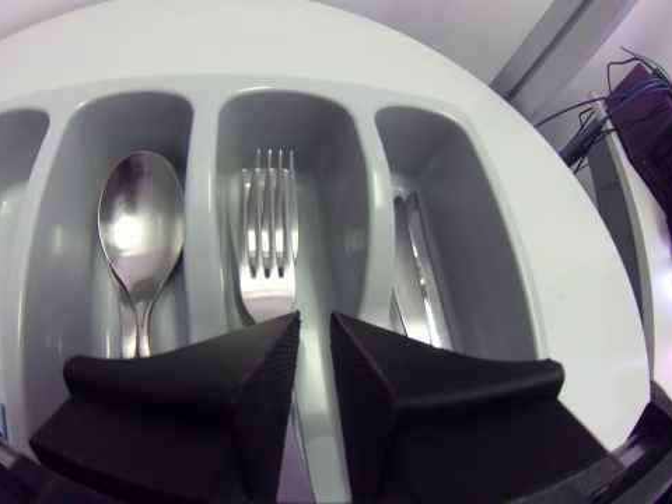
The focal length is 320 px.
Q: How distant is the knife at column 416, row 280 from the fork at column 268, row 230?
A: Close to 81 millimetres.
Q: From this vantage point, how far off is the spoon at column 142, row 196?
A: Maybe 116 millimetres.
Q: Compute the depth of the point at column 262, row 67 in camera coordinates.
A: Depth: 204 millimetres.
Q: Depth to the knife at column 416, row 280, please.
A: Roughly 163 millimetres from the viewpoint.
